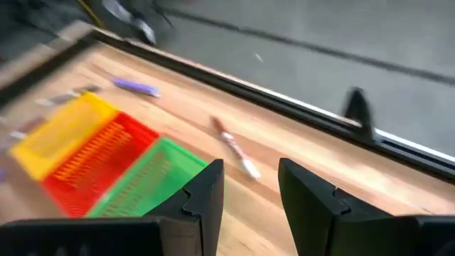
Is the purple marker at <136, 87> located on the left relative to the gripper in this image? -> Yes.
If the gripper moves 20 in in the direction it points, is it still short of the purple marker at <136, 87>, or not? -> No.
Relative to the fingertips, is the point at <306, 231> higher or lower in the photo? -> Lower.
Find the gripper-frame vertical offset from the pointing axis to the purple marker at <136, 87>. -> Down: 1.4 in.
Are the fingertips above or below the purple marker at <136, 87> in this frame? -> Below.
